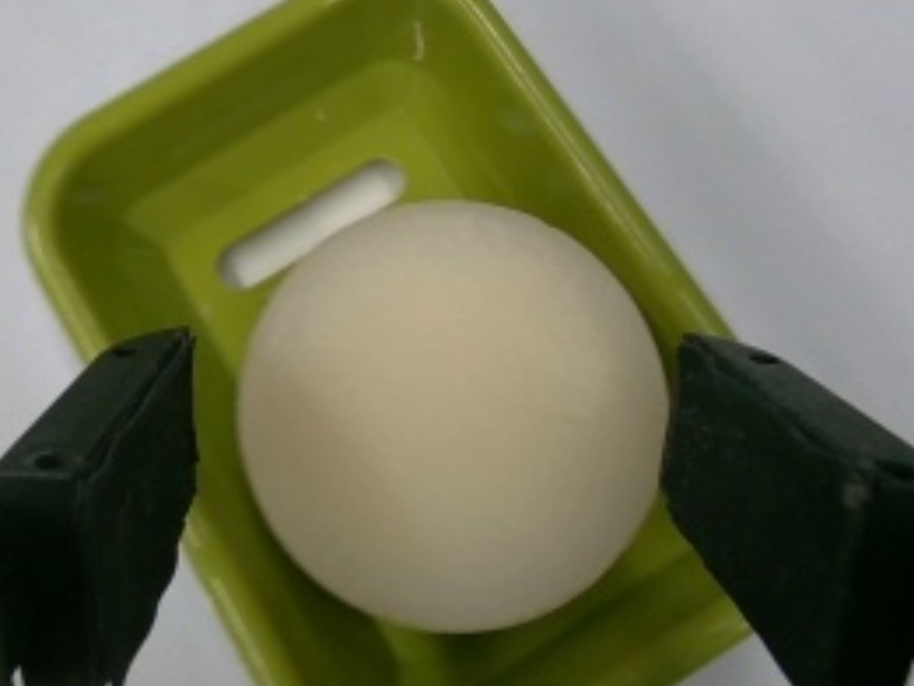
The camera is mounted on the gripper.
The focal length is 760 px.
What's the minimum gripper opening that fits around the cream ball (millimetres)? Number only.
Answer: 67
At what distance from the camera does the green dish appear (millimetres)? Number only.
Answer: 146
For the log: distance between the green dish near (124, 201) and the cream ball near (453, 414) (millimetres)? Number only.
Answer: 77
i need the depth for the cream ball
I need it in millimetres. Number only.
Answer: 113
